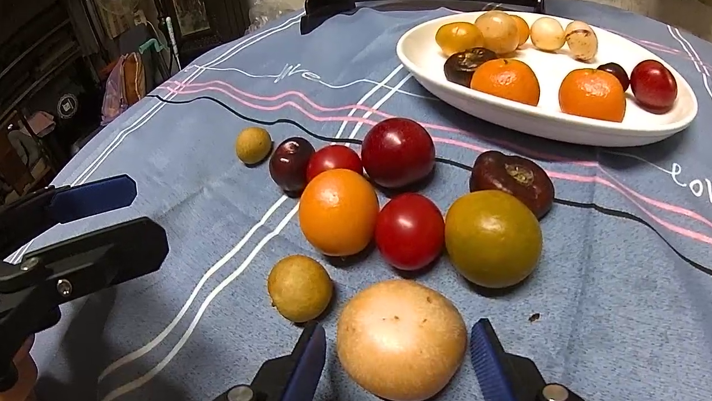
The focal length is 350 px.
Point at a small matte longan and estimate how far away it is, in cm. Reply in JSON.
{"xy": [299, 287], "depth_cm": 12.9}
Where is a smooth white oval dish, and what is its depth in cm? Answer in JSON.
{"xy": [544, 127], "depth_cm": 17.0}
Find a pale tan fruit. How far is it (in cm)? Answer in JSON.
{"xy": [401, 341], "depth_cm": 10.3}
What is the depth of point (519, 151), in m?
0.197
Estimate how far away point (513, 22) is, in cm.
26.0
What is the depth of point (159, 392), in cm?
12.0
